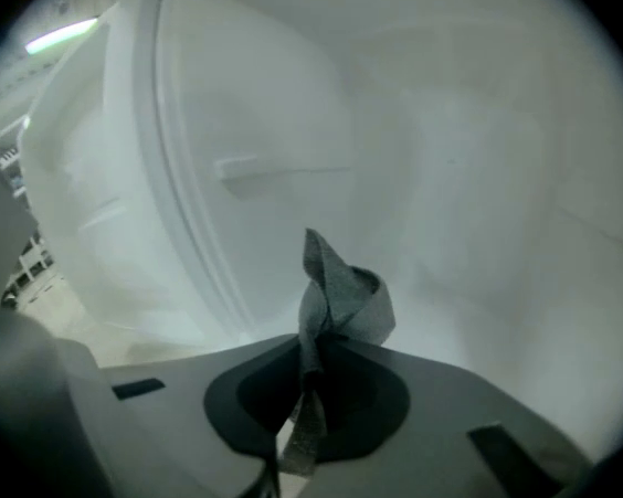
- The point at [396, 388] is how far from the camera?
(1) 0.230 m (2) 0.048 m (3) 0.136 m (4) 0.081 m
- (2) 0.048 m
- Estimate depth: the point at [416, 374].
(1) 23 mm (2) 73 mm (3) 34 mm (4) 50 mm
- (4) 50 mm
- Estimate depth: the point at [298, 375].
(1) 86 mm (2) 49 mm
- (1) 86 mm
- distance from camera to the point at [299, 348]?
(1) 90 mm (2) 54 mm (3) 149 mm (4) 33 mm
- (1) 90 mm
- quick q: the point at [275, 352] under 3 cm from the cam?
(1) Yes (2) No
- (2) No
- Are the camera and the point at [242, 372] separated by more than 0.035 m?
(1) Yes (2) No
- (1) Yes
